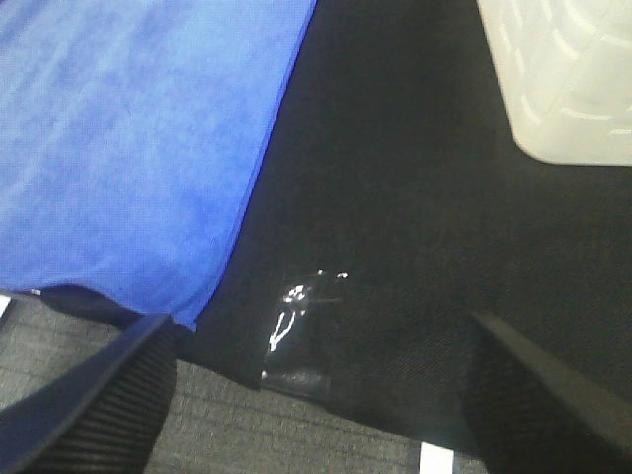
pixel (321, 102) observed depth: 18.2 in.
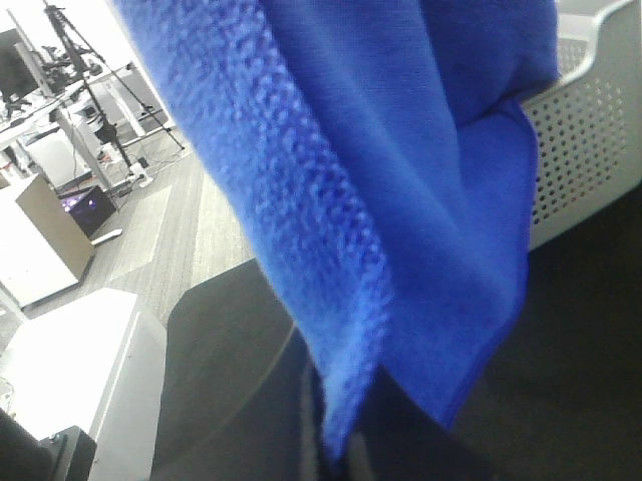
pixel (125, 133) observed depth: 157.2 in.
